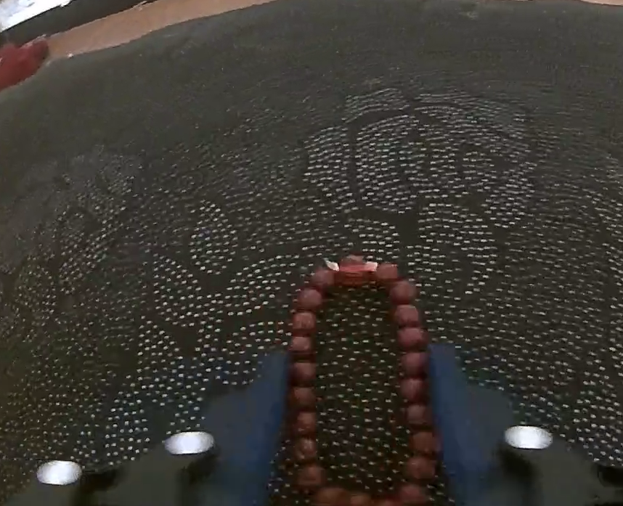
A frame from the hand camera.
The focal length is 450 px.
> Does the spot at (518, 207) lie beyond 100 mm of the camera?
(A) Yes
(B) No
(A) Yes
> Depth of the black patterned cloth at (568, 210) from the viewer?
(A) 291 mm
(B) 144 mm
(B) 144 mm
> I need the actual distance from the spot at (347, 120) to the black patterned cloth at (568, 210), not the on-screen one.
(A) 96 mm
(B) 56 mm
(A) 96 mm
> Camera distance of the spot at (568, 180)?
(A) 288 mm
(B) 550 mm
(C) 151 mm
(D) 1048 mm
(C) 151 mm
> Which one is more distant from the lens: the spot at (498, 21) or the spot at (347, 120)?
(A) the spot at (347, 120)
(B) the spot at (498, 21)
(B) the spot at (498, 21)
> Compare the depth of the spot at (173, 35) and the spot at (195, 323); which is closer to the camera?
(A) the spot at (173, 35)
(B) the spot at (195, 323)
(B) the spot at (195, 323)
> How far is the spot at (285, 10) from me, looking through this camera?
(A) 236 mm
(B) 334 mm
(C) 166 mm
(A) 236 mm
> How far apart are the spot at (173, 35) and the spot at (518, 207) in real space, point to point?
(A) 127 mm
(B) 74 mm
(C) 368 mm
(D) 216 mm
(D) 216 mm
